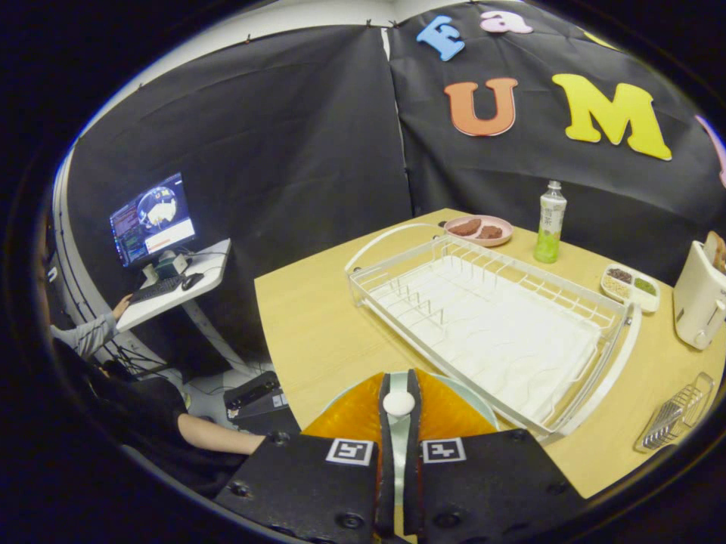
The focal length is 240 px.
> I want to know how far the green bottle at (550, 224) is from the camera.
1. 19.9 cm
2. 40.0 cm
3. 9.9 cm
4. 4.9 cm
2. 40.0 cm
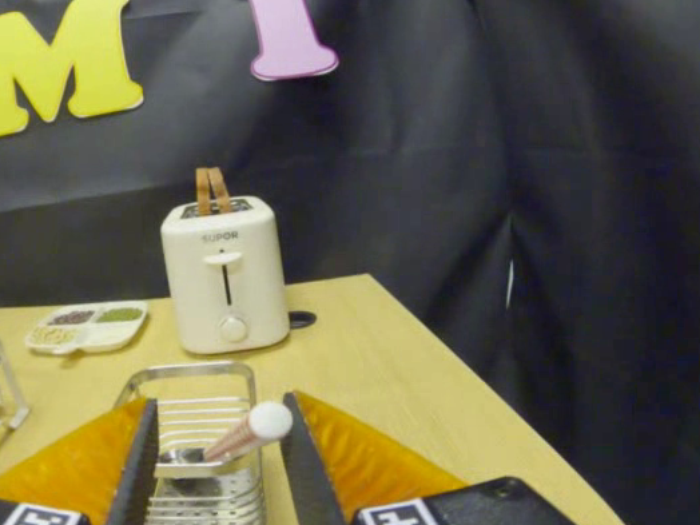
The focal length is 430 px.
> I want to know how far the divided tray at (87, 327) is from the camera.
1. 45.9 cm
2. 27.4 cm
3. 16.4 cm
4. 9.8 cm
1. 45.9 cm
